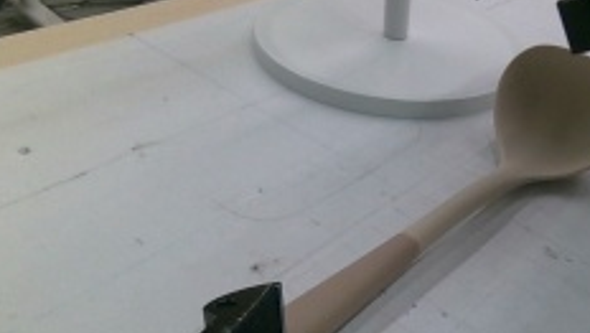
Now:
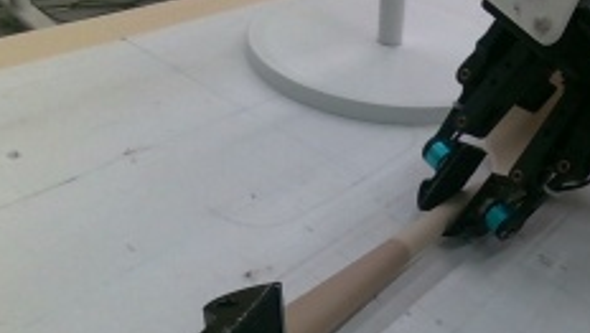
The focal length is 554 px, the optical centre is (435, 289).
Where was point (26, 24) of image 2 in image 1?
[35, 21]
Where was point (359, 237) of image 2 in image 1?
[365, 230]
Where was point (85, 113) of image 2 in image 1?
[93, 108]
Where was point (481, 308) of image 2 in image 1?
[487, 300]
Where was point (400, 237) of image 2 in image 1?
[408, 232]
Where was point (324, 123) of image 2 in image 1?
[330, 117]
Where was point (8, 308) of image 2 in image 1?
[20, 302]
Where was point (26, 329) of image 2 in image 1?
[38, 321]
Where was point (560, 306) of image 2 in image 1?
[566, 298]
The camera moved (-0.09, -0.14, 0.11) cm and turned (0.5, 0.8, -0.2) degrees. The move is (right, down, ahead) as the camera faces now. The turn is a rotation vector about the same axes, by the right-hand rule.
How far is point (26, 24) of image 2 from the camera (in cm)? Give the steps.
In image 1: (35, 21)
Lens distortion: small
With the camera's turn undone = (35, 21) rotated by (-0.5, -0.8, 0.2) degrees = (26, 23)
Parallax in y = 23 − 24 = -1 px, too small to triangulate
Estimated depth ≈ 149.4 cm
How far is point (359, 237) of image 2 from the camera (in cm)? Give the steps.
In image 1: (365, 230)
Lens distortion: small
With the camera's turn undone = (365, 230) rotated by (-0.5, -0.8, 0.2) degrees = (357, 235)
Parallax in x = 357 − 359 = -2 px, too small to triangulate
Estimated depth ≈ 28.0 cm
